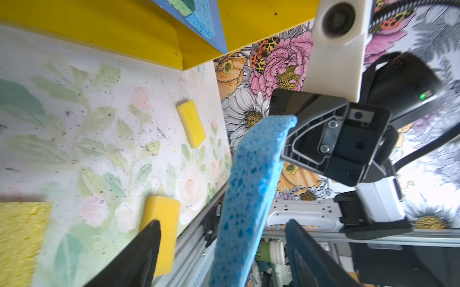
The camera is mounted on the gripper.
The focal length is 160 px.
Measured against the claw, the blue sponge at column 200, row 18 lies left.
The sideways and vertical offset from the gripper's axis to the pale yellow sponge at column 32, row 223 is 18.1 cm to the left and 5.0 cm down.
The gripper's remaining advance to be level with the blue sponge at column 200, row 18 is 22.7 cm.
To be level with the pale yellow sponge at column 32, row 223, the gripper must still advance 4.4 cm.
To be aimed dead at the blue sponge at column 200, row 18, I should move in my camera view up.
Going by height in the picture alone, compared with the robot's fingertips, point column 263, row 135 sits higher.
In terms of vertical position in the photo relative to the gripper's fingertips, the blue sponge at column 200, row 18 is further up.
